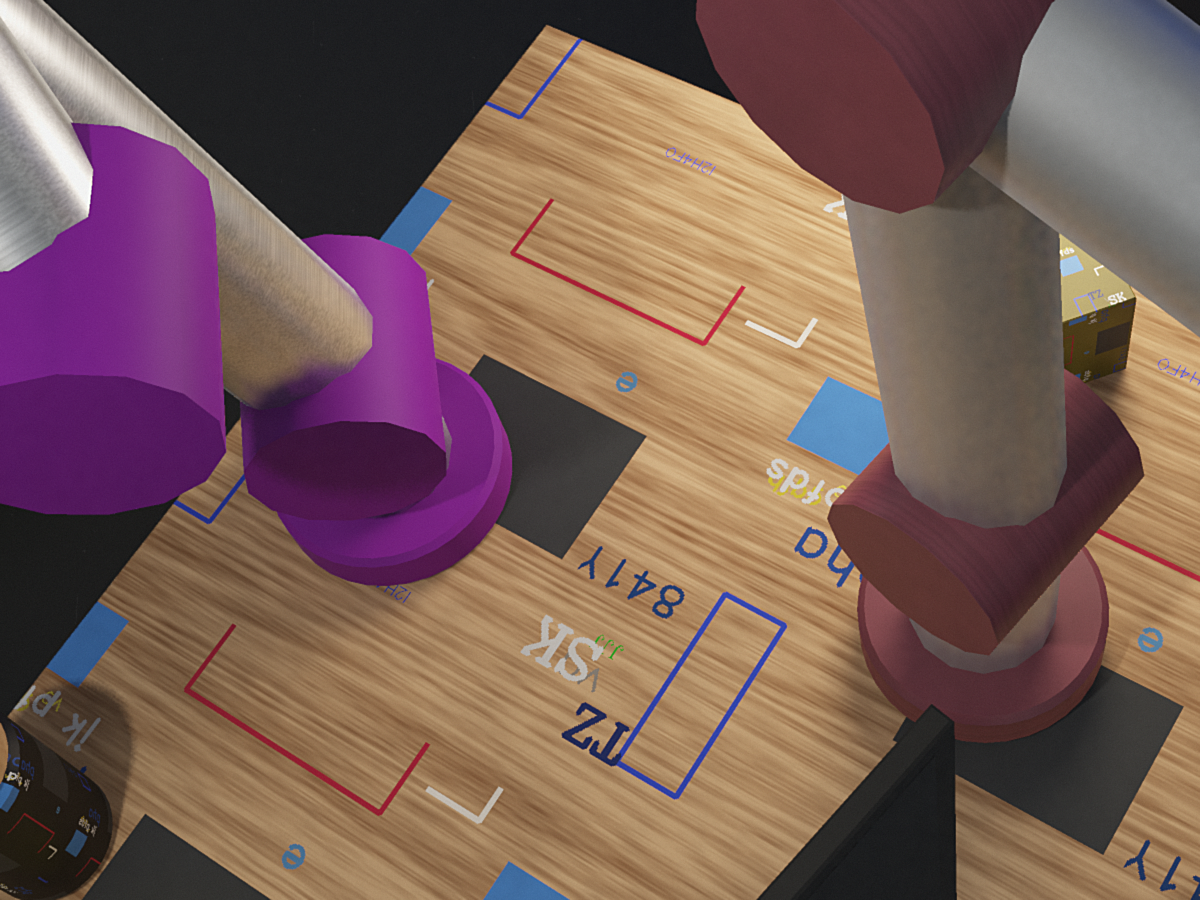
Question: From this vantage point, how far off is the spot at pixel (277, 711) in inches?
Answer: 42.1 inches

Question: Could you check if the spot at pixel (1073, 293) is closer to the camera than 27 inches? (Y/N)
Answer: N

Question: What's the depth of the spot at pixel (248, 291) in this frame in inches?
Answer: 34.8 inches

